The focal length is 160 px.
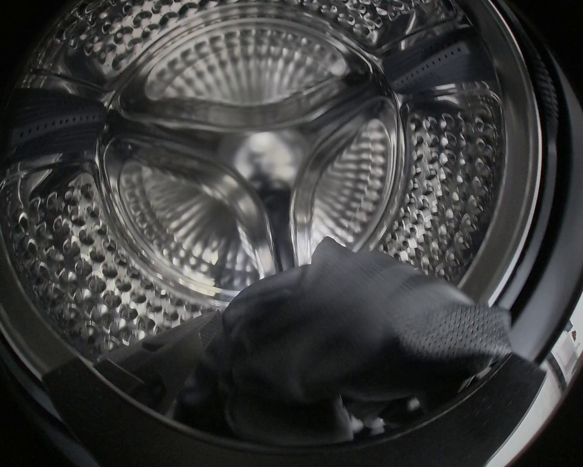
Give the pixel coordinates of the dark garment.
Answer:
[341, 341]

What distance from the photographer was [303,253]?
252 millimetres

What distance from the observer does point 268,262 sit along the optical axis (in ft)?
0.807

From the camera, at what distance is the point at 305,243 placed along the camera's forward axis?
0.819 ft
